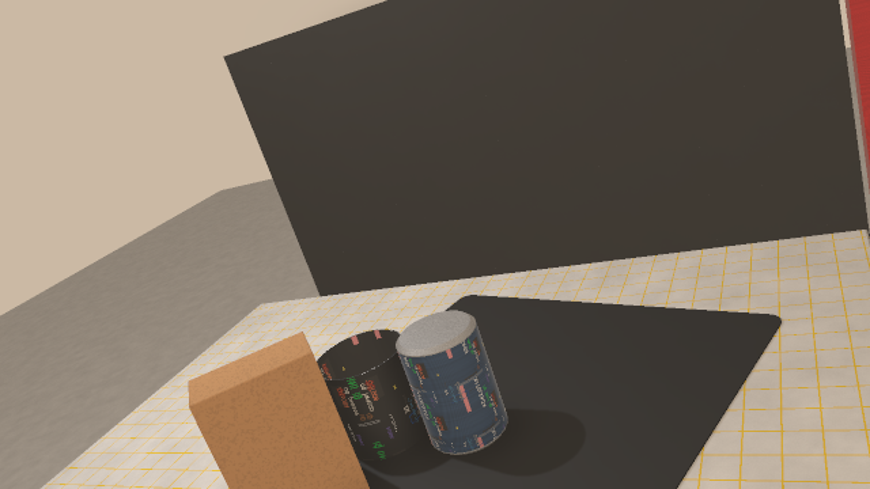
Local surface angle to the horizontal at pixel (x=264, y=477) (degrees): 90°
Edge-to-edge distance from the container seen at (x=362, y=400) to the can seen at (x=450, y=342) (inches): 0.3 inches
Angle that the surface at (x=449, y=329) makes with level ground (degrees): 0°
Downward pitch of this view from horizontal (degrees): 18°
